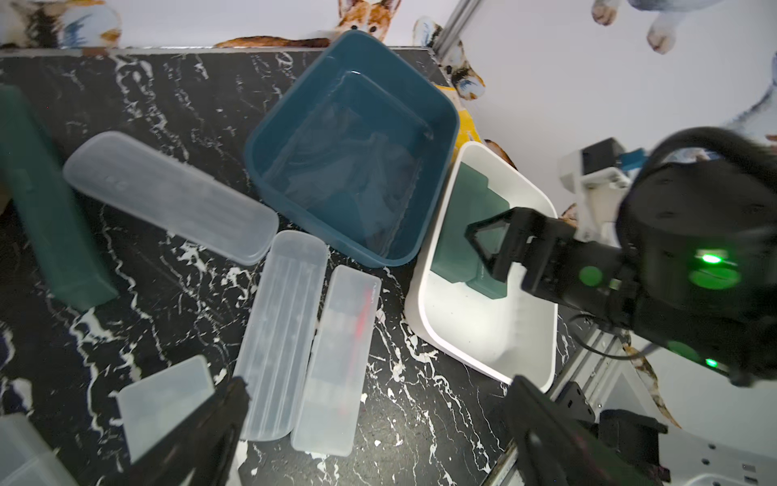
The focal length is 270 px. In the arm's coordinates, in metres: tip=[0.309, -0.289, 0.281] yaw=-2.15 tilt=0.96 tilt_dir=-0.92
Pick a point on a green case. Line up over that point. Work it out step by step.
Green case: at (71, 264)
Spot straight below the gripper: (281, 373)
Gap right in the image ≈ -0.183 m
Gap up in the image ≈ 0.080 m
Image right, in the arm's axes = (cos(yaw), sin(yaw)) = (cos(-2.15), sin(-2.15)) = (-0.547, -0.837)
Image up, in the arm's axes = (-sin(yaw), cos(yaw)) = (0.837, -0.547)
Move = gap right × image right + gap up × image up = -0.183 × (-0.547, -0.837) + 0.080 × (0.837, -0.547) = (0.167, 0.109) m
Goal = tip + move = (0.309, -0.289) + (0.167, 0.109) = (0.476, -0.180) m
Length of the move = √(0.167² + 0.109²) = 0.199 m
Lined up before the move (within 0.02 m)? 0.199 ≥ 0.02, so no
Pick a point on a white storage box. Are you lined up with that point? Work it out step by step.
White storage box: at (497, 335)
Spot straight below the gripper: (281, 373)
Gap right in the image ≈ 0.346 m
Gap up in the image ≈ 0.052 m
Image right, in the arm's axes = (cos(yaw), sin(yaw)) = (cos(-2.15), sin(-2.15)) = (-0.547, -0.837)
Image up, in the arm's axes = (-sin(yaw), cos(yaw)) = (0.837, -0.547)
Move = gap right × image right + gap up × image up = 0.346 × (-0.547, -0.837) + 0.052 × (0.837, -0.547) = (-0.146, -0.318) m
Goal = tip + move = (0.309, -0.289) + (-0.146, -0.318) = (0.163, -0.607) m
Length of the move = √((-0.146)² + (-0.318)²) = 0.350 m
Lined up (within 0.02 m)? 0.350 ≥ 0.02, so no
